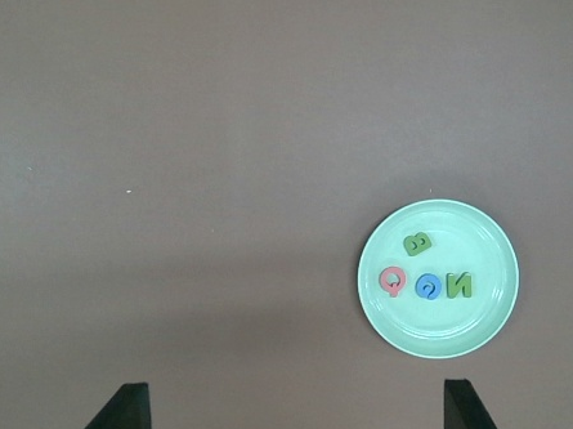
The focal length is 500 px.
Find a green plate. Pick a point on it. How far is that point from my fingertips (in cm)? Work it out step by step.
Where the fingertips would meet: pixel (297, 389), depth: about 16.4 cm
Green plate: pixel (437, 267), depth: about 62.9 cm
Forward = object depth - fingertip depth = 62.9 - 16.4 = 46.5 cm
Right of the fingertips: about 14.6 cm
Down from the fingertips: about 1.5 cm
Distance = sqrt(forward^2 + right^2 + down^2) = sqrt(46.5^2 + 14.6^2 + 1.5^2) = 48.8 cm
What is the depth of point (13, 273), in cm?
64.9
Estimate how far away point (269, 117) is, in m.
0.63
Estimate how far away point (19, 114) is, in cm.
64.2
